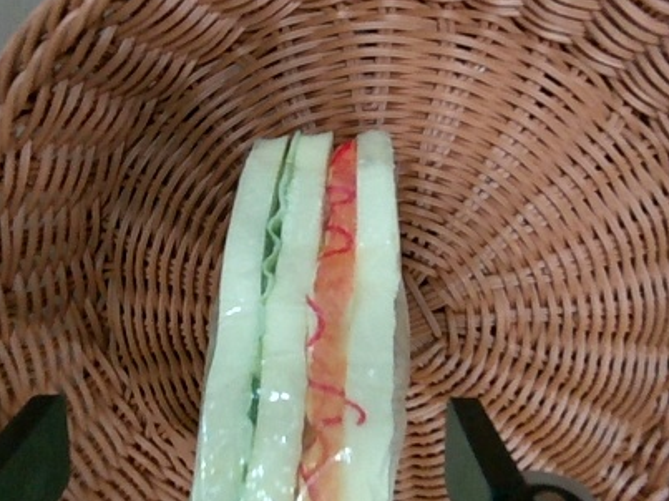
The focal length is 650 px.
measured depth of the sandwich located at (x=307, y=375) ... 16.9 centimeters
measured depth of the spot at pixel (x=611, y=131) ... 21.6 centimeters
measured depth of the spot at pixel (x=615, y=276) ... 22.8 centimeters
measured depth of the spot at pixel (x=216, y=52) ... 21.5 centimeters
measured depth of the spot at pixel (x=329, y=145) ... 20.4 centimeters
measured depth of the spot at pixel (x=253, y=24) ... 20.9 centimeters
